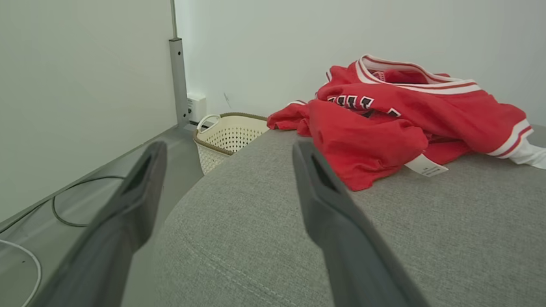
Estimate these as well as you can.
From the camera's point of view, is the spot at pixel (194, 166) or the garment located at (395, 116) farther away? spot at pixel (194, 166)
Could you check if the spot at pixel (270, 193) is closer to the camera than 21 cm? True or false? False
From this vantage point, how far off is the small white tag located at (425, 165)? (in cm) 34.9
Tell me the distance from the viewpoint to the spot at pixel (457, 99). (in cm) 37.3
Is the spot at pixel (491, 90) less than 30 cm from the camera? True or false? False
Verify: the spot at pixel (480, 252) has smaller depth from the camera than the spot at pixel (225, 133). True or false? True
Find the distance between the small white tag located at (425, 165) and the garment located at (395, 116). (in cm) 5.7
